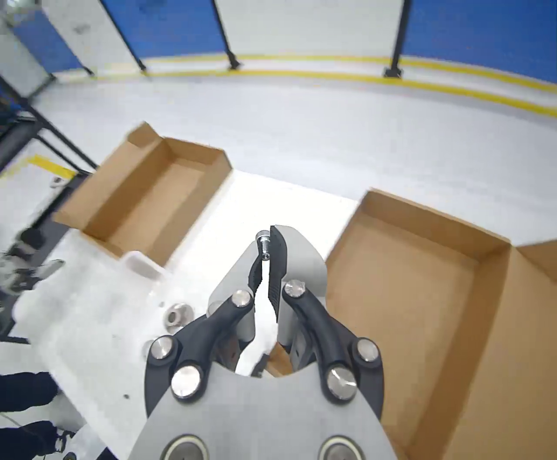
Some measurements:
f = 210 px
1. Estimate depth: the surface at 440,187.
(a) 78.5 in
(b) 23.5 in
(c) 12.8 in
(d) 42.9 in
d
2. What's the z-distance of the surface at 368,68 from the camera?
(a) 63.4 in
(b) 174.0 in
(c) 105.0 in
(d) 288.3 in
a
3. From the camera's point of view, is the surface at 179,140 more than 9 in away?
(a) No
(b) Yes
b
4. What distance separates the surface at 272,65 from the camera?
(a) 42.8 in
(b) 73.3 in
b
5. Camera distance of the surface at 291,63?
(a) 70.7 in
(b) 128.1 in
a
